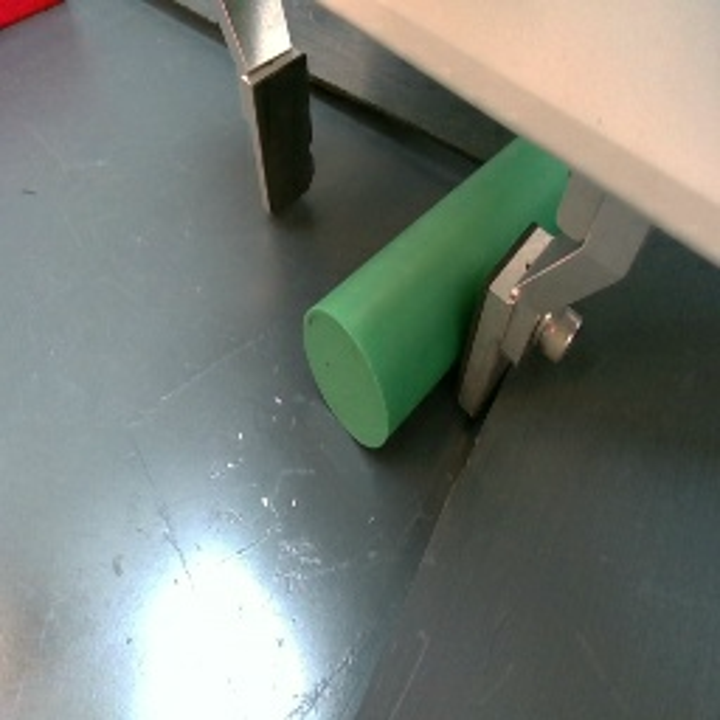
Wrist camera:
Looking at the point at (43, 572) and the point at (369, 82), the one further back is the point at (369, 82).
Between the point at (580, 215) and the point at (302, 471), the one that lies farther from the camera is the point at (302, 471).
The point at (665, 538) sits 3 inches from the camera.
